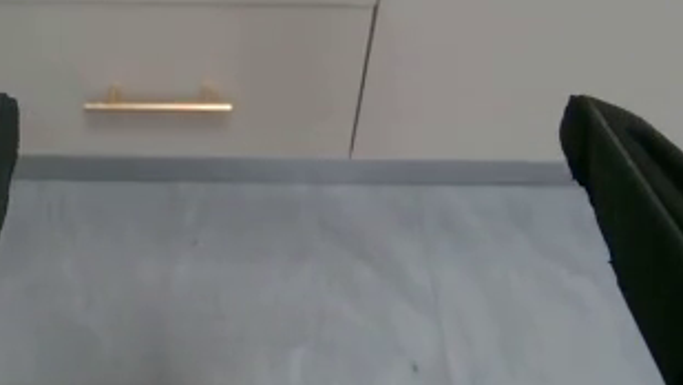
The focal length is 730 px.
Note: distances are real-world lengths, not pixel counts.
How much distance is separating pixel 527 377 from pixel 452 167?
271mm

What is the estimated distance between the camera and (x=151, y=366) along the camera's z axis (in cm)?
79.9

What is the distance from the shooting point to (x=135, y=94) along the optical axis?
0.806 meters

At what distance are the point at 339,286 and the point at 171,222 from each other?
0.224m

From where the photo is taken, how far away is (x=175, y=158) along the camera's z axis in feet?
2.978

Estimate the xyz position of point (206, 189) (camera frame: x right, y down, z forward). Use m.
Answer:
(-0.178, -0.004, 0.936)

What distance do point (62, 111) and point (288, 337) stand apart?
0.375 m

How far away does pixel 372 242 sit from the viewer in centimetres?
91.4

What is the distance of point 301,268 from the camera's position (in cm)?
88.3

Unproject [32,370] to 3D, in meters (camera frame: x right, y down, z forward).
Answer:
(-0.345, 0.200, 0.784)

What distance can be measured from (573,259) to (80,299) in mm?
593

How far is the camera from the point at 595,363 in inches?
33.81

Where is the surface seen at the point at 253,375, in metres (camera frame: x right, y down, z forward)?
(-0.100, 0.200, 0.810)

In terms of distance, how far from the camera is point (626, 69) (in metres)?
0.827

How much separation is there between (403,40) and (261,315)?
1.142 feet

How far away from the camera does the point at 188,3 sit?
705 millimetres

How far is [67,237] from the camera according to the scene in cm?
87.5

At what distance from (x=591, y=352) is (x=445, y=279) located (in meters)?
0.173
